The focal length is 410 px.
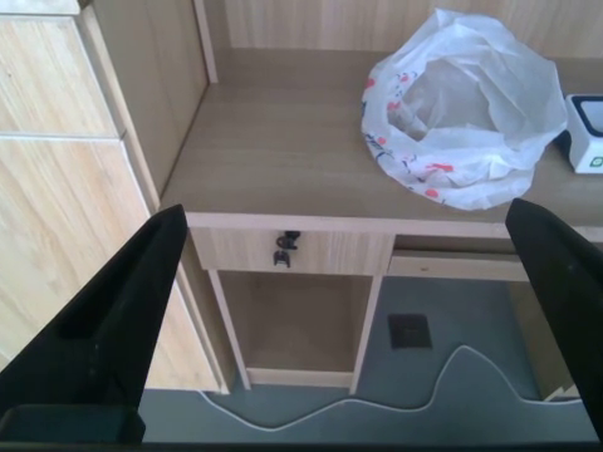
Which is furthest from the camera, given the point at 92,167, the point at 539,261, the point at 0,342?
the point at 0,342

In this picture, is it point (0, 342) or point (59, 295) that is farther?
point (0, 342)

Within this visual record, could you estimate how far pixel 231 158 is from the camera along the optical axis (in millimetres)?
608

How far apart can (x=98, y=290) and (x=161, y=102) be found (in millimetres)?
508

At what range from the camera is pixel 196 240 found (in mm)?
589

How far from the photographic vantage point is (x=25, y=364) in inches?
2.90

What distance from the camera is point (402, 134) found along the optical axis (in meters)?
0.524

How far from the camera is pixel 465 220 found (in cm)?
52.9

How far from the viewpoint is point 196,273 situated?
70.2cm

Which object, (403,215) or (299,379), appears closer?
(403,215)

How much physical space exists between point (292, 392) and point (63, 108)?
0.840m

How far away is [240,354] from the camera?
2.948ft

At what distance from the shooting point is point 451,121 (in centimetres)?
66.3

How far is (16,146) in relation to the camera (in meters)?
0.472

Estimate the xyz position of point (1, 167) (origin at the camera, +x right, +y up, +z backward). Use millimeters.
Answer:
(-355, 69, -496)

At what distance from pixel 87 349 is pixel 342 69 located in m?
0.764

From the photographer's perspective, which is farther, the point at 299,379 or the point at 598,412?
the point at 299,379

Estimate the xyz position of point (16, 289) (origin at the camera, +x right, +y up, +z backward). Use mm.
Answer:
(-469, -105, -686)

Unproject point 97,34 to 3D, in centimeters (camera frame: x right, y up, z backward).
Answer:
(-19.0, 17.9, -39.1)

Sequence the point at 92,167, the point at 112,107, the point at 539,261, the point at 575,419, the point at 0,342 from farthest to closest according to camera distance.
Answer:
the point at 575,419, the point at 0,342, the point at 92,167, the point at 112,107, the point at 539,261

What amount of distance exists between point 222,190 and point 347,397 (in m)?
0.704

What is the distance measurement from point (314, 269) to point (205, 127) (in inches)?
11.08

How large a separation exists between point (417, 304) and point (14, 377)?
3.917 ft
